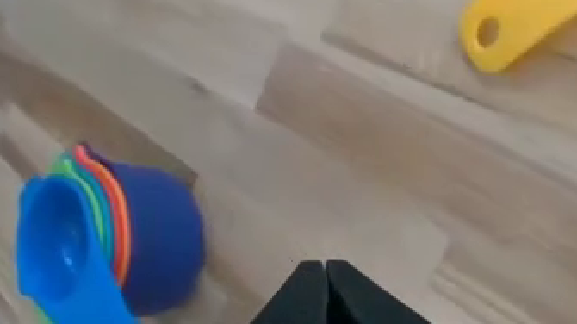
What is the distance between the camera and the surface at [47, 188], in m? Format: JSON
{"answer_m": 0.263}
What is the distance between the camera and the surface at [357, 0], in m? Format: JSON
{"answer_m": 0.252}
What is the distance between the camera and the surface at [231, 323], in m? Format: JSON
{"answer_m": 0.276}
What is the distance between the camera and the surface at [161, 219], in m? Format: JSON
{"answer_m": 0.267}
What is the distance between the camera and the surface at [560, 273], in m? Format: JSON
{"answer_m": 0.189}
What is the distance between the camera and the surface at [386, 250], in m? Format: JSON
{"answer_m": 0.230}
